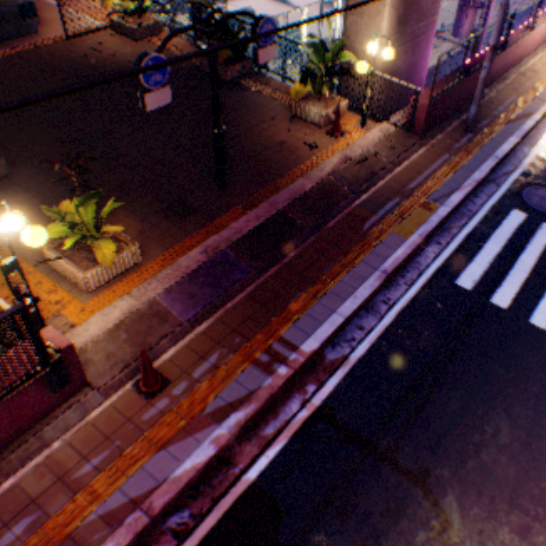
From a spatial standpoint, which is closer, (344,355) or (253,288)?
(344,355)

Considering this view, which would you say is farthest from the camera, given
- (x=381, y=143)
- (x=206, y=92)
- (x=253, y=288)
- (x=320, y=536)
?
(x=206, y=92)

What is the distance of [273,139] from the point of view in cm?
1292

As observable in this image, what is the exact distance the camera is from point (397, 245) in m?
10.5

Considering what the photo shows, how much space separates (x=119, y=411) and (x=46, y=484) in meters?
1.20

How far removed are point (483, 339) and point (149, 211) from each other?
22.1 feet

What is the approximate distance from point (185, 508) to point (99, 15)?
16.0m

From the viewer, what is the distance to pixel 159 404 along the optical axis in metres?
8.11

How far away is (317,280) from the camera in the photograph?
9.83 m

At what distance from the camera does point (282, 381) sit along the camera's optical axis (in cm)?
832

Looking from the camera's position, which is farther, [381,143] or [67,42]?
[67,42]

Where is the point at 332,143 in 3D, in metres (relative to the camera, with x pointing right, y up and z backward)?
(1.51, 3.18, -12.88)

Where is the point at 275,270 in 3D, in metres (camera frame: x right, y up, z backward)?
(0.12, 0.06, -10.02)

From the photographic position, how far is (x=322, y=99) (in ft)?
44.6

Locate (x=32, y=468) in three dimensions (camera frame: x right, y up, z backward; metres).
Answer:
(-2.95, -2.46, -7.51)

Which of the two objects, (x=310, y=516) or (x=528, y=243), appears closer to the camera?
(x=310, y=516)

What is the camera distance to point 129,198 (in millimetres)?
11215

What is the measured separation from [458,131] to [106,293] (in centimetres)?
981

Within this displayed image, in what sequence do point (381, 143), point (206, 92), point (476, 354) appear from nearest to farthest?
1. point (476, 354)
2. point (381, 143)
3. point (206, 92)

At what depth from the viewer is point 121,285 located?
951 cm

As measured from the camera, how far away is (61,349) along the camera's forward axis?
7.30 meters

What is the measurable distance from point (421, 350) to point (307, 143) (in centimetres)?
618

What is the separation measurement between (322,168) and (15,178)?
6.18m
